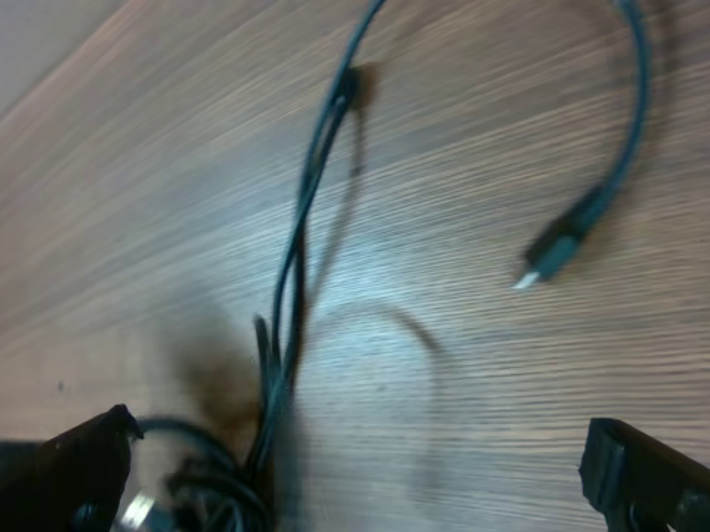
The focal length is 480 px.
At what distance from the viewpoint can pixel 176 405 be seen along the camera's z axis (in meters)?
0.362

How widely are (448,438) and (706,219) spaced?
14.7 cm

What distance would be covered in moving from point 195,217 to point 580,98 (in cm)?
26.6

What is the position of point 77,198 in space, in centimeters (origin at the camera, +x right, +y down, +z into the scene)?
(-26.5, -6.5, 46.1)

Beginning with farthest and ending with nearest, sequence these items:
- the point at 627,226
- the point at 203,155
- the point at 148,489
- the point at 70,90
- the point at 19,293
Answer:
the point at 19,293 > the point at 70,90 > the point at 148,489 > the point at 203,155 > the point at 627,226

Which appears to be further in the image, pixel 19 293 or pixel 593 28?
pixel 19 293

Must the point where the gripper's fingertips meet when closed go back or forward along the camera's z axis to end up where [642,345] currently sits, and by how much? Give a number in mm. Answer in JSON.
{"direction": "forward", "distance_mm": 96}

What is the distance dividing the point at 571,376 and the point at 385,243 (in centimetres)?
11.3

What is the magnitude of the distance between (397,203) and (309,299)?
3.17 inches

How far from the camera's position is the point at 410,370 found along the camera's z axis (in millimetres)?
250

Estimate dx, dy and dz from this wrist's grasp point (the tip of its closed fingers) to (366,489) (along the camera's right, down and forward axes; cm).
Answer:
(0.5, 8.9, 16.9)

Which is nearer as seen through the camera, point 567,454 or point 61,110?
point 567,454

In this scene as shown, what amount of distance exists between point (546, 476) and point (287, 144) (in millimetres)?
234

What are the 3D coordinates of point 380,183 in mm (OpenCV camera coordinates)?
(14, -45, 265)

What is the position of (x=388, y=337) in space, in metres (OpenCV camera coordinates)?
(0.018, 0.039, 0.259)

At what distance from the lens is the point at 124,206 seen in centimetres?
41.3

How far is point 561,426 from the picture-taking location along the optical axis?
207mm

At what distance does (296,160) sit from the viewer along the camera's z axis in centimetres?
30.1

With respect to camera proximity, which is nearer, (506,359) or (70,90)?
(506,359)

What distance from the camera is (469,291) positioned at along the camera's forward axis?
0.234 metres

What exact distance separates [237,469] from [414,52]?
0.900 feet

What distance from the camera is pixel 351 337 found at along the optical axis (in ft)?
0.896

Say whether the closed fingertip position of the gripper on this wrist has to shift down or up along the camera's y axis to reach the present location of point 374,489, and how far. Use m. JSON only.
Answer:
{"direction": "down", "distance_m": 0.087}

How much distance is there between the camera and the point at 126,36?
1.386ft

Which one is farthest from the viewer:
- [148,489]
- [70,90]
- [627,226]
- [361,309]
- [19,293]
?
[19,293]

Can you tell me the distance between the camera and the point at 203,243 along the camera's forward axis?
35.1cm

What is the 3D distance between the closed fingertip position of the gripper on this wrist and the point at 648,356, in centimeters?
15.0
